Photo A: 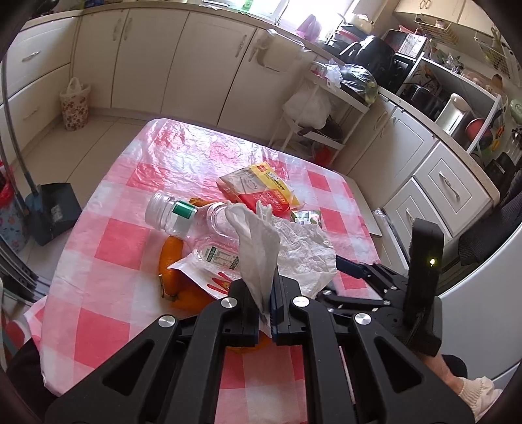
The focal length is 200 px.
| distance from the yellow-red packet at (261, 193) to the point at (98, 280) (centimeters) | 25.8 |
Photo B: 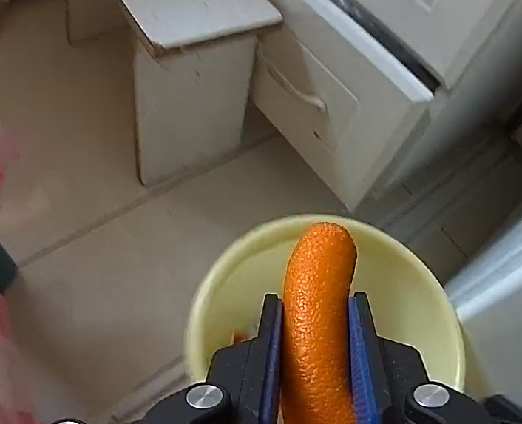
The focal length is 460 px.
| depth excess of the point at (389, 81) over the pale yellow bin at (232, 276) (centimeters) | 8.8 |
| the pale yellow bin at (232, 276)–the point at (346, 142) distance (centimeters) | 25.8 |
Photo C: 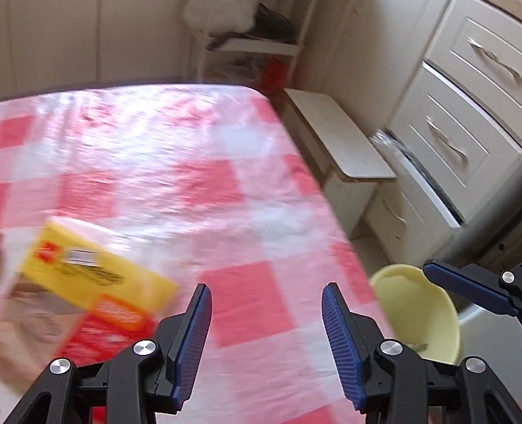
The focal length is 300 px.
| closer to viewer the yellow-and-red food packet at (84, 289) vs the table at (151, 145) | yellow-and-red food packet |
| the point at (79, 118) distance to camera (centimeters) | 27.0 |
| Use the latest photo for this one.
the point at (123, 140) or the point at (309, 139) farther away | point at (309, 139) |
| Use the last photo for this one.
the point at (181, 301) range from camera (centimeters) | 18.1 |
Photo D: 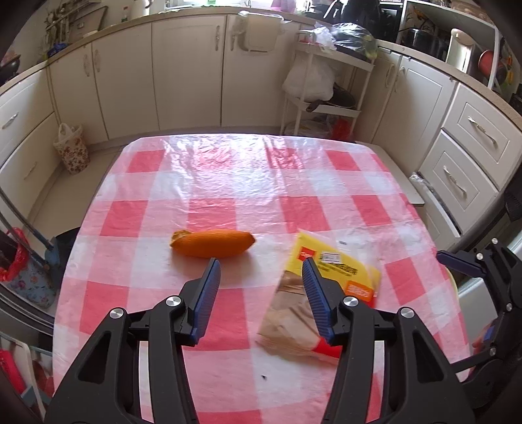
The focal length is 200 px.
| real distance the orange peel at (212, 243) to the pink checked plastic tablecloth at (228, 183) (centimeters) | 10.6 |
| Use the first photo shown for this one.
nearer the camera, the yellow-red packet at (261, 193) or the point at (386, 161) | yellow-red packet at (261, 193) |
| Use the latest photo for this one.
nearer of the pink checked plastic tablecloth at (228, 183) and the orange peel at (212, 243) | orange peel |
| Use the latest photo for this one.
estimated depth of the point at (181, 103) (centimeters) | 90.4 |
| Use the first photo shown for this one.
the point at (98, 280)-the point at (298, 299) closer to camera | point at (298, 299) |
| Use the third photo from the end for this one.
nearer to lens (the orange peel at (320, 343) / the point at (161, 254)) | orange peel at (320, 343) |
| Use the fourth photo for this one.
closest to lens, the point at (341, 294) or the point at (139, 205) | point at (341, 294) |
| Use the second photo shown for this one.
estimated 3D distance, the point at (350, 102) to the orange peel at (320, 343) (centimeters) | 42.8 |
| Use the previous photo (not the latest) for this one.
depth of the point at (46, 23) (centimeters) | 66.1 |
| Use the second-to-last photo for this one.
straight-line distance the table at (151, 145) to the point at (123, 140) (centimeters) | 3.1 |
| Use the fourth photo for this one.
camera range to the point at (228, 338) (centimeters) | 13.9 |
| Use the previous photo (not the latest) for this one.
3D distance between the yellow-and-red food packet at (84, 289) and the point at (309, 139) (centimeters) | 69.3 |
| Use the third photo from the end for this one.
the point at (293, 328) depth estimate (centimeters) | 10.7 |
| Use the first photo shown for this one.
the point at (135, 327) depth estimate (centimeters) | 13.5 |
